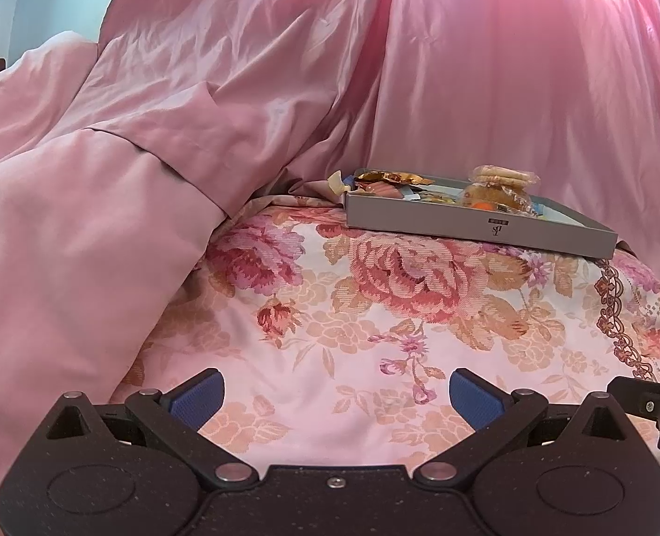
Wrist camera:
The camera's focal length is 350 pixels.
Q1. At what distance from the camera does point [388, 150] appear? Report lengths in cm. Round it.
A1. Somewhere near 56 cm.

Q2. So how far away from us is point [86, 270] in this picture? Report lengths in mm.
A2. It's about 185 mm away.

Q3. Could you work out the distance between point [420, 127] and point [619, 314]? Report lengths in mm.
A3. My estimate is 418 mm.

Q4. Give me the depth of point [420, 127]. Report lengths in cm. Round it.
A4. Roughly 54 cm from the viewpoint.

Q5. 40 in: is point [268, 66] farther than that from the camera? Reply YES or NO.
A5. NO

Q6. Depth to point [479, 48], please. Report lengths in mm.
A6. Approximately 463 mm.

